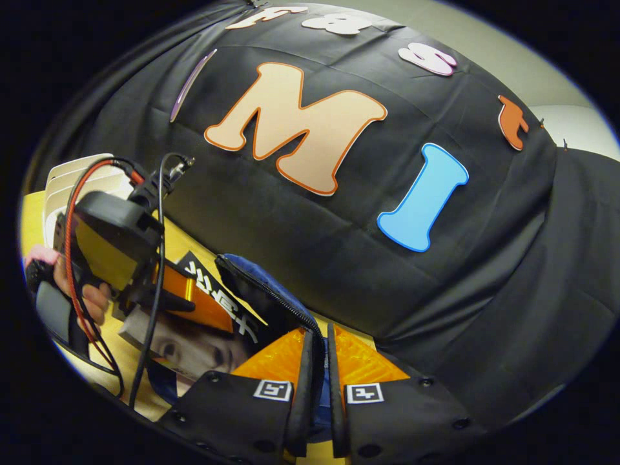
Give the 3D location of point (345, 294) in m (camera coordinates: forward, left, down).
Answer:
(0.517, -0.093, 0.188)

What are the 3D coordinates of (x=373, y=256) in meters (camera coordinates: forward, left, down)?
(0.476, -0.153, 0.064)

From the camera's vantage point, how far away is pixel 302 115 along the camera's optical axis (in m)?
0.401

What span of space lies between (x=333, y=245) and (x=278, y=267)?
0.529 feet

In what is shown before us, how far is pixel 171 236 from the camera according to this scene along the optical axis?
1.739 feet

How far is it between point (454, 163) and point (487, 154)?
14.7 cm

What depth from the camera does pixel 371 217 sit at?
0.456m

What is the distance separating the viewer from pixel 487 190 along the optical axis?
1.341 feet

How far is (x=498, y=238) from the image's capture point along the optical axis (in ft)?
1.405

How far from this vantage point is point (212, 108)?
0.429 meters

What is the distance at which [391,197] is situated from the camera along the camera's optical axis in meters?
0.439

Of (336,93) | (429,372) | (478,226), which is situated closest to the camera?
(336,93)

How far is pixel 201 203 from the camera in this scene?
532 millimetres

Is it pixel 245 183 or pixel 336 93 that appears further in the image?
pixel 245 183

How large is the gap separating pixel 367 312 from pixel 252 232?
397 mm

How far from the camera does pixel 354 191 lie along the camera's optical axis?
0.446m

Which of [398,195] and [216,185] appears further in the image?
[216,185]

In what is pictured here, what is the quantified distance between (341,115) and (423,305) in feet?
1.984

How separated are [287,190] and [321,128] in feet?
0.593

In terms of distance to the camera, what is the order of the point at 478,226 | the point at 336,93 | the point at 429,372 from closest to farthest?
the point at 336,93 → the point at 478,226 → the point at 429,372

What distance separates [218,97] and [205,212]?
1.257 feet

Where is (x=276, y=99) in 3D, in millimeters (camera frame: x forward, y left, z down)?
(391, 89, -359)
